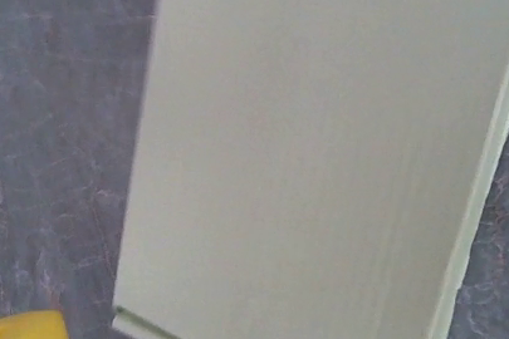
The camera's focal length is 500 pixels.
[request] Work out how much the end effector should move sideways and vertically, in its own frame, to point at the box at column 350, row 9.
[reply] 10 millimeters to the right, then 48 millimeters up
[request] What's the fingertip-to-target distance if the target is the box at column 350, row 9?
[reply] 73 millimeters
